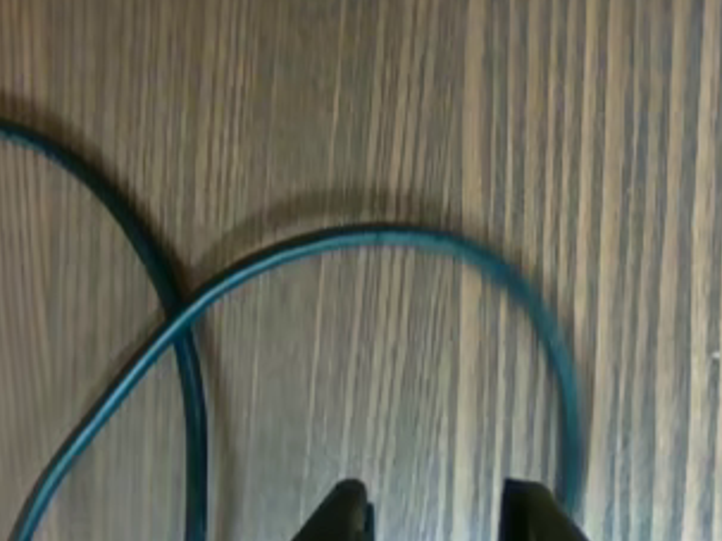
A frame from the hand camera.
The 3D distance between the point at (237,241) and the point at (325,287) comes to 2.7 cm.
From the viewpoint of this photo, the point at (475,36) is 18.2 cm away.
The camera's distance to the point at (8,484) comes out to 25.0 cm.
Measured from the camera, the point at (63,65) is 22.1 cm away.
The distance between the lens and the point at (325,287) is 20.5 cm.
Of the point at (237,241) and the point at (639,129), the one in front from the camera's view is the point at (639,129).
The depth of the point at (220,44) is 20.5 cm.
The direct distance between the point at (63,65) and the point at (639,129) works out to 15.6 cm.
